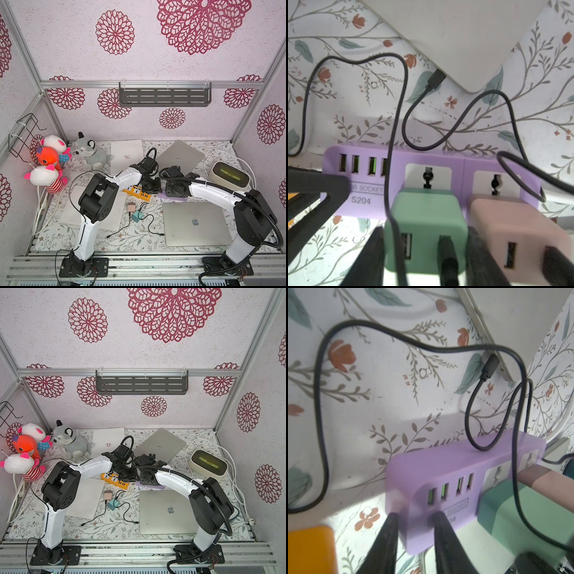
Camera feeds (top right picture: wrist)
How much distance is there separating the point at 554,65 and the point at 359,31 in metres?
0.174

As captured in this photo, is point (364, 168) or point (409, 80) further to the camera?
point (409, 80)

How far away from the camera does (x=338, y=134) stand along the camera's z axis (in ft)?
0.521

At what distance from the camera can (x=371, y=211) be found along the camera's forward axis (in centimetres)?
13.3

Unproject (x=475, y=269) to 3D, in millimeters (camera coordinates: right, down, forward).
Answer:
(18, 48, 77)

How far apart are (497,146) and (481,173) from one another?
3.7cm

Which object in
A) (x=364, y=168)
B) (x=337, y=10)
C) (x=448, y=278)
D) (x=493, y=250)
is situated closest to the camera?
(x=448, y=278)

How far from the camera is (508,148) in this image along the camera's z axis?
16.2cm

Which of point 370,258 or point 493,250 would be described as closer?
point 370,258

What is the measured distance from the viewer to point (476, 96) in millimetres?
159

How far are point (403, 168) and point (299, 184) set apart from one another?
66mm

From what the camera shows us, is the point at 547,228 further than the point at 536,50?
No

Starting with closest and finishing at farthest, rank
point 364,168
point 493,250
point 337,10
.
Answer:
point 493,250 → point 364,168 → point 337,10

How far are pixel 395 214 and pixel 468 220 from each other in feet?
0.198

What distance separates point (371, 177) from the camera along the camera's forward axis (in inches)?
5.16

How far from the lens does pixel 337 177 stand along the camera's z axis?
0.118m

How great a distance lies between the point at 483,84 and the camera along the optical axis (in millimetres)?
155

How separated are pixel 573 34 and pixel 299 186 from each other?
0.231m

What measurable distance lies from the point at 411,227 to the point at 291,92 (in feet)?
0.515

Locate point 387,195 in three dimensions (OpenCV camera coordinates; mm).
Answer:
(-31, 34, 128)

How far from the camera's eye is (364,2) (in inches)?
5.92

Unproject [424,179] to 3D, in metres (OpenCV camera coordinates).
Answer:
(-0.005, 0.026, 0.138)

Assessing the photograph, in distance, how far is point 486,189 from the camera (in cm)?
14.0
